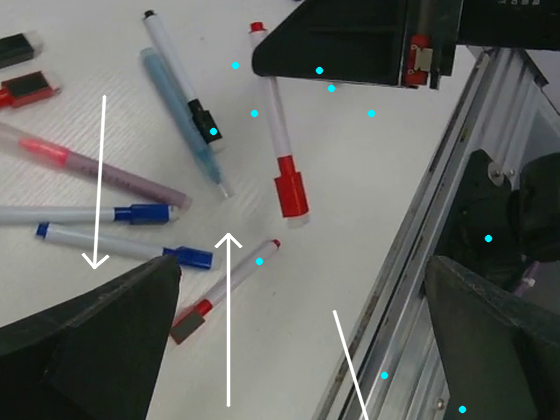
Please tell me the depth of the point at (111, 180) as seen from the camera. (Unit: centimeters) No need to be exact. 29
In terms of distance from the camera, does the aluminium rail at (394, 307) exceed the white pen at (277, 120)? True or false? true
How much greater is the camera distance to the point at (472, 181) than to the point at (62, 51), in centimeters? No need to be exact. 19
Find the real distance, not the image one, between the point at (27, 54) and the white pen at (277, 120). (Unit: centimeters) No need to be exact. 16
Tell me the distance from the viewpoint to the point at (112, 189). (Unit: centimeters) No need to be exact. 30
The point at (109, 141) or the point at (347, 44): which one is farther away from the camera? point at (109, 141)
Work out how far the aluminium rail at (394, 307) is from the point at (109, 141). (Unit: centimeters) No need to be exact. 27
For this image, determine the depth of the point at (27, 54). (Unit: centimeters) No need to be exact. 28
